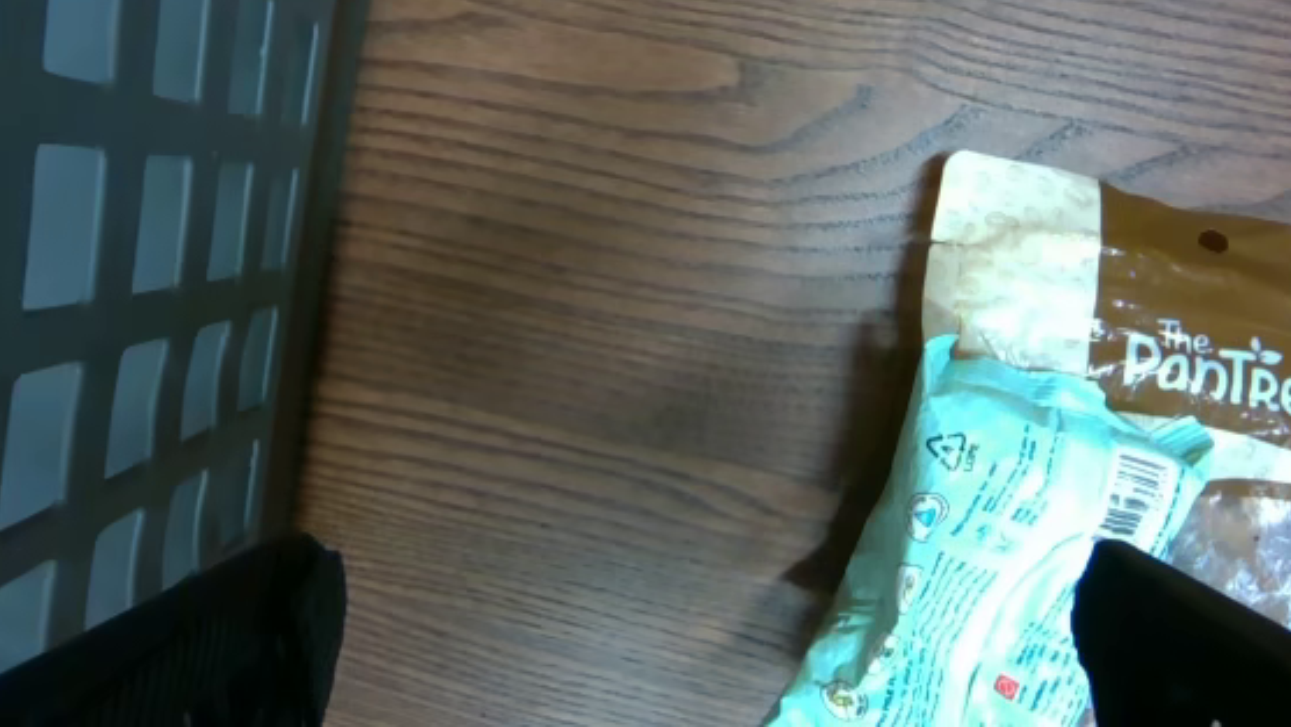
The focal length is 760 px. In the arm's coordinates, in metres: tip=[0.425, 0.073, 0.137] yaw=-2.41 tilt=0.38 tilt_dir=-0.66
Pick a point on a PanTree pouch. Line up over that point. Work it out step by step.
PanTree pouch: pixel (1238, 321)
Spot straight below the gripper: (720, 380)
Error right in the image ≈ 0.136 m
Error up in the image ≈ 0.024 m
Image right, in the arm's axes = (cos(yaw), sin(yaw)) = (cos(-2.41), sin(-2.41)) = (-0.744, -0.668)
Image up, in the arm's axes = (-sin(yaw), cos(yaw)) = (0.668, -0.744)
Move = error right × image right + error up × image up = 0.136 × (-0.744, -0.668) + 0.024 × (0.668, -0.744) = (-0.085, -0.109) m
New position = tip + move = (0.425, 0.073) + (-0.085, -0.109) = (0.340, -0.036) m
Distance to move = √((-0.085)² + (-0.109)²) = 0.138 m
Lined up before the move (within 0.02 m)? 0.138 ≥ 0.02, so no
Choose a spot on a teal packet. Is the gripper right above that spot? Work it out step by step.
Teal packet: pixel (1032, 474)
Spot straight below the gripper: (720, 380)
Error right in the image ≈ 0.076 m
Error up in the image ≈ -0.012 m
Image right, in the arm's axes = (cos(yaw), sin(yaw)) = (cos(-2.41), sin(-2.41)) = (-0.744, -0.668)
Image up, in the arm's axes = (-sin(yaw), cos(yaw)) = (0.668, -0.744)
Move = error right × image right + error up × image up = 0.076 × (-0.744, -0.668) + (-0.012) × (0.668, -0.744) = (-0.065, -0.042) m
New position = tip + move = (0.425, 0.073) + (-0.065, -0.042) = (0.360, 0.031) m
Distance to move = √((-0.065)² + (-0.042)²) = 0.077 m
Lined up (within 0.02 m)? 0.077 ≥ 0.02, so no
